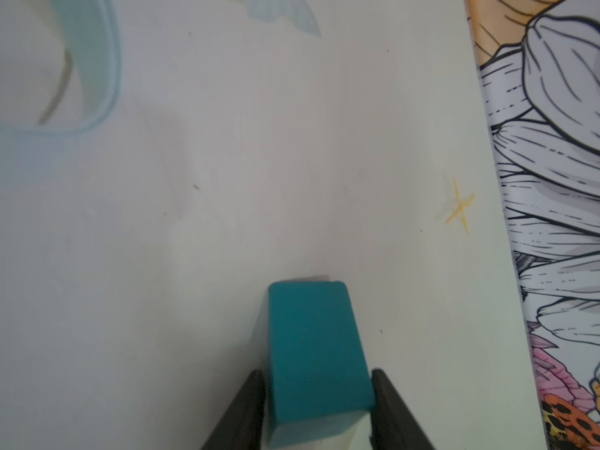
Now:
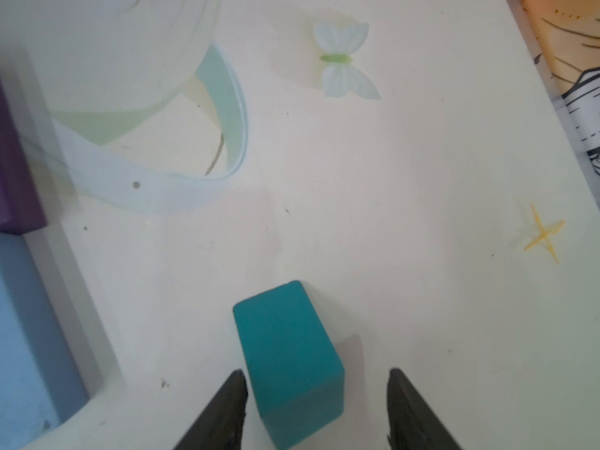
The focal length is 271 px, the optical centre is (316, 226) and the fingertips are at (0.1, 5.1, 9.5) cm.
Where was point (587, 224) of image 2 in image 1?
[489, 196]
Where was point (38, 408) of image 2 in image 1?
out of view
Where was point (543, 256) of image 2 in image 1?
[458, 228]
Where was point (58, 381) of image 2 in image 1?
out of view
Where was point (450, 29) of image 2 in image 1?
out of view
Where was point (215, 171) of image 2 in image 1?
[59, 118]
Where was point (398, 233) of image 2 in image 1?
[335, 212]
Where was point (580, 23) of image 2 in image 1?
out of view
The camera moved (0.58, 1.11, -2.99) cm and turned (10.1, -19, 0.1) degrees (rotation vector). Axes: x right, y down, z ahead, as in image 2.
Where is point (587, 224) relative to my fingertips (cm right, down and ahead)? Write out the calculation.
In image 1: (489, 196)
Lens distortion: small
With the camera's turn undone = (489, 196) rotated by (-10.1, 19, -0.1) degrees = (656, 242)
Disparity in x = 656 - 587 = 69 px
Pixels from centre = 656 - 316 = 340 px
Depth = (focal length * move right - pixels from centre * move ahead) / disparity = (271 * 0.58 - 340 * (-2.99)) / 69 = (157.18 - (-1016.6)) / 69 = 1173.78 / 69 = 17.0 cm
Right of the camera = (x - centre x) * depth / focal length = (587 - 316) * 17.0 / 271 = 17.0 cm
Down from the camera = (y - centre y) * depth / focal length = (224 - 226) * 17.0 / 271 = -0.1 cm
Offset = (right, down, depth) - fingertips = (17.0, -0.1, 17.0) - (0.1, 5.1, 9.5) = (16.9, -5.2, 7.5) cm
If I closed now, would that point be between the fingertips? no
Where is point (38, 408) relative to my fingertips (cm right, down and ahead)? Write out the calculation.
In image 1: out of view, so can't triangulate
Estimated depth ~ 8.3 cm
Right of the camera ~ -8.5 cm
Down from the camera ~ 5.2 cm
Offset = (right, down, depth) - fingertips = (-8.5, 5.2, 8.3) - (0.1, 5.1, 9.5) = (-8.6, 0.1, -1.2) cm
If I closed now, would that point be between the fingertips? no
